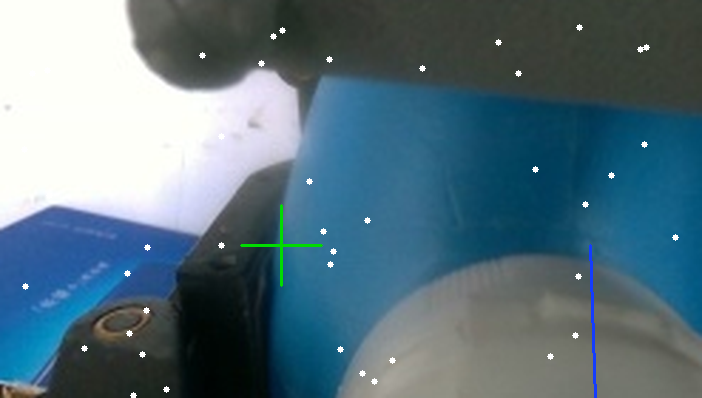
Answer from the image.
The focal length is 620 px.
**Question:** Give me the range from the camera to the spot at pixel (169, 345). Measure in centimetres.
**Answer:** about 7 centimeters

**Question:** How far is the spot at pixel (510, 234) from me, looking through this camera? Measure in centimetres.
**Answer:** about 7 centimeters

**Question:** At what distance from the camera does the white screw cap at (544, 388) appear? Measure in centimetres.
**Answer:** about 5 centimeters

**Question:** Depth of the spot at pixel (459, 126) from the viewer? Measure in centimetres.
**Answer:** about 7 centimeters

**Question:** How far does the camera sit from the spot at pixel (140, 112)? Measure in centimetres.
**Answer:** about 39 centimeters

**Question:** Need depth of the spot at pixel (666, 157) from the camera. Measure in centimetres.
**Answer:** about 7 centimeters

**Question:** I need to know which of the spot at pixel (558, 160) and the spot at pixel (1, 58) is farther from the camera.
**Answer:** the spot at pixel (1, 58)

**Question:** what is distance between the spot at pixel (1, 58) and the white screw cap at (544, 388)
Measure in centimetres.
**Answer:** about 42 centimeters

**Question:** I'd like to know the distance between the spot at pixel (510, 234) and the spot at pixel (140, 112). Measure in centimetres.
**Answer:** about 36 centimeters

